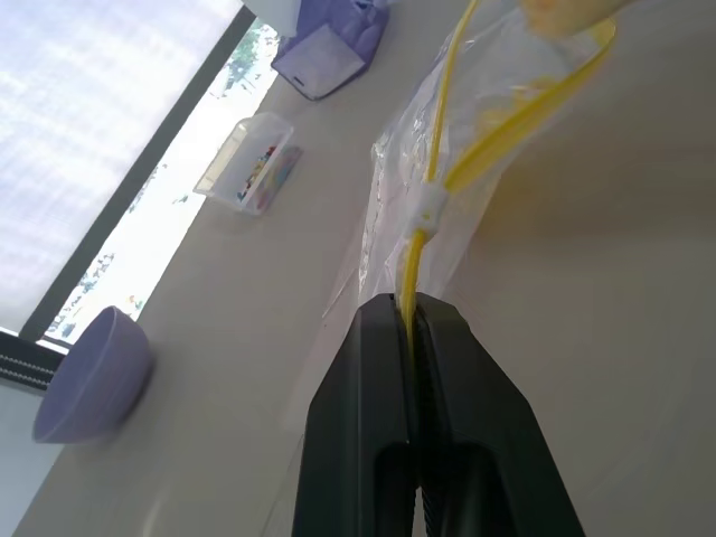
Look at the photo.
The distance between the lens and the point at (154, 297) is 58.3 cm.
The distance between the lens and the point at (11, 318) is 69.8 cm.
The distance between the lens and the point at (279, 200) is 43.5 cm.
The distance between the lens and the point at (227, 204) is 46.6 cm.
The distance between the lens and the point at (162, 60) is 78.2 cm.
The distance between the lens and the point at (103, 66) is 73.0 cm.
